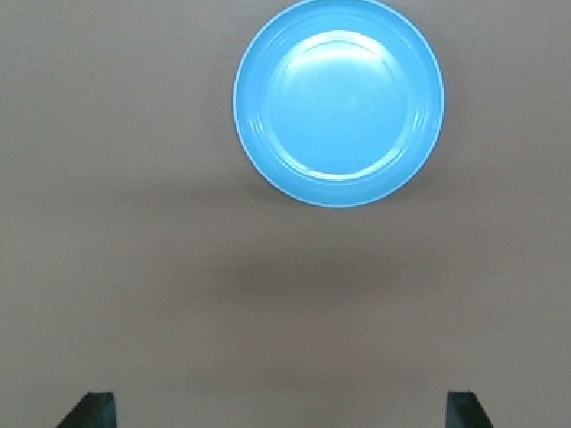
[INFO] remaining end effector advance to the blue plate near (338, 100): 38.7 cm
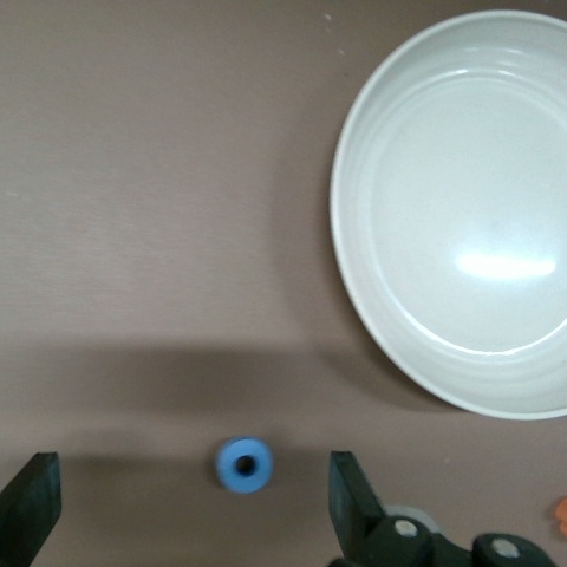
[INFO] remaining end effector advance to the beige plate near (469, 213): 8.5 cm
